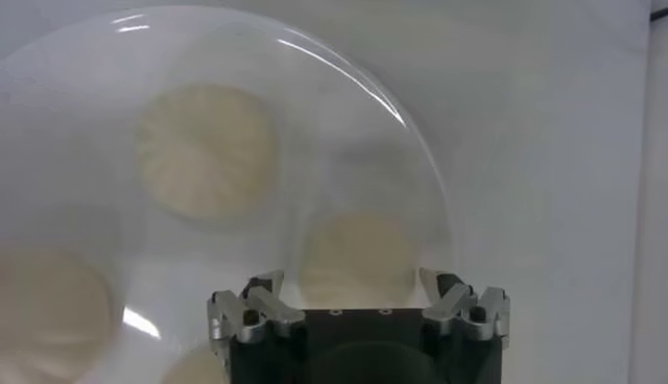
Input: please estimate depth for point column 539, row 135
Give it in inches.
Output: 11.4
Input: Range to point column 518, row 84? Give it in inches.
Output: 11.2
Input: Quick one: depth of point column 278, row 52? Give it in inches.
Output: 8.6
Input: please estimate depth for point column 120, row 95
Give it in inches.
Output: 7.8
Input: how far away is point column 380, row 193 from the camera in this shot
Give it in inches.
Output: 9.7
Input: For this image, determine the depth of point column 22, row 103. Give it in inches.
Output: 7.2
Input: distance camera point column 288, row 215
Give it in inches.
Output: 9.1
